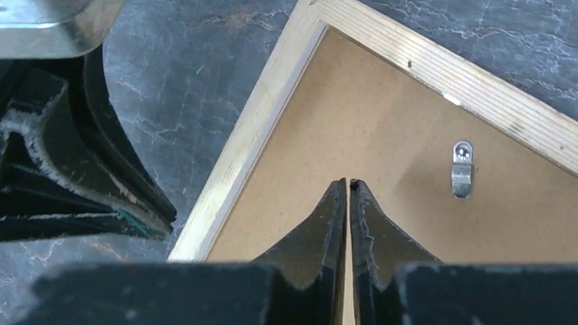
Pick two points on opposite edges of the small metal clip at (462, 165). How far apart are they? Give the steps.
Physical size ≈ 2.3 cm
Opposite edges: (462, 141), (462, 198)
Apparent size = 198 - 141 = 57 px
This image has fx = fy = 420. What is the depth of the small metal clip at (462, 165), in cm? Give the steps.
Depth = focal length * physical size / apparent size = 420 * 2.3 / 57 = 16.9 cm
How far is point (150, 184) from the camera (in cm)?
20.4
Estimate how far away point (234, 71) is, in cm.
23.4
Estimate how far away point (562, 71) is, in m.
0.165
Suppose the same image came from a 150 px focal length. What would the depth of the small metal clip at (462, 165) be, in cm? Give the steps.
Depth = focal length * physical size / apparent size = 150 * 2.3 / 57 = 6.1 cm
